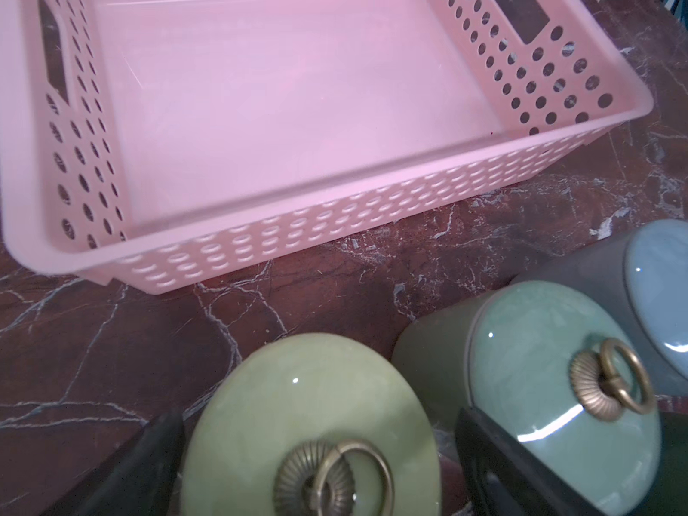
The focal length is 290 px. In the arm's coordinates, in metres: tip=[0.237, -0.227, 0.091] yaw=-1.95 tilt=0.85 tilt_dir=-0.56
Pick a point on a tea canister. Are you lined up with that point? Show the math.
Tea canister: pixel (299, 393)
Going straight down, the gripper lands at: (319, 420)
Gap right in the image ≈ -0.009 m
Gap up in the image ≈ 0.008 m
Image right, in the arm's axes = (cos(yaw), sin(yaw)) = (cos(-1.95), sin(-1.95)) = (-0.370, -0.929)
Image up, in the arm's axes = (-sin(yaw), cos(yaw)) = (0.929, -0.370)
Move = gap right * image right + gap up * image up = -0.009 * (-0.370, -0.929) + 0.008 * (0.929, -0.370) = (0.011, 0.005) m
Goal = tip + move = (0.237, -0.227) + (0.011, 0.005) = (0.248, -0.222) m
Distance to move = sqrt(0.011^2 + 0.005^2) = 0.012 m
Lined up (within 0.02 m)? 0.012 < 0.02, so yes
